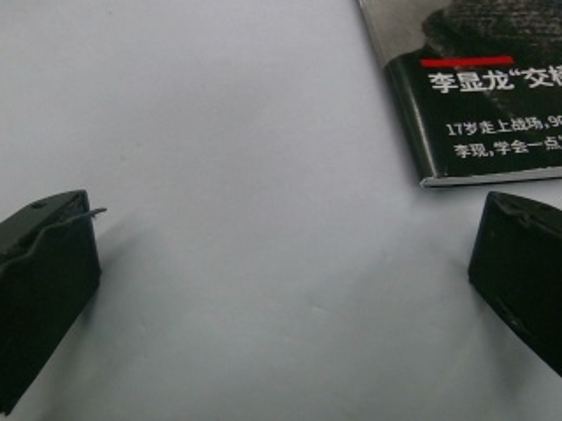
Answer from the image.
The z-distance from the camera to the spot at [446, 274] is 4.0 in.
Measured point to point, the magazine @ [504, 97] and the spot at [266, 72] are 2.9 in apart.
The distance from the camera to the spot at [71, 223] is 2.9 in.
Along the camera's viewing axis, the spot at [27, 30] is 4.9 in out.
In camera coordinates, the spot at [534, 337] has a depth of 2.9 in.
The spot at [71, 223] and the spot at [534, 337] sit about 3.6 in from each other.
Ranking the spot at [459, 297] and the magazine @ [504, 97] by depth, the farther comes out as the magazine @ [504, 97].
